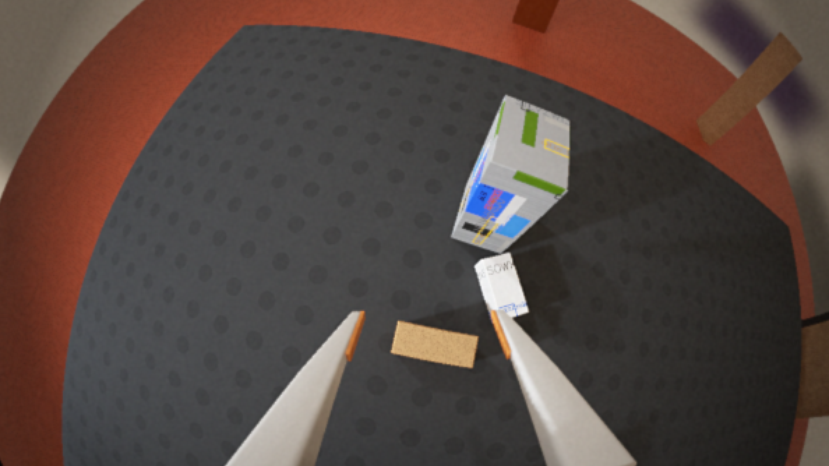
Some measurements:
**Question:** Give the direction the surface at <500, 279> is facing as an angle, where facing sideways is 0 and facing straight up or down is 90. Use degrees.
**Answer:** 90 deg.

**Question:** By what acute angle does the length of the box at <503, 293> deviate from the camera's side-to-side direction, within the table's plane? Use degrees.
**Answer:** 76 deg.

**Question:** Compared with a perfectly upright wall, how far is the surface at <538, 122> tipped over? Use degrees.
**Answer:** 90 deg.

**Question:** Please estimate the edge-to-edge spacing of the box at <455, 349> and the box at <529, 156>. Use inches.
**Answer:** 3.1 inches.

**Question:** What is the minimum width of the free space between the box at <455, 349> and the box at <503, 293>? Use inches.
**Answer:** 1.0 inches.

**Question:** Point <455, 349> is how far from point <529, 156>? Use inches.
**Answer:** 5.2 inches.

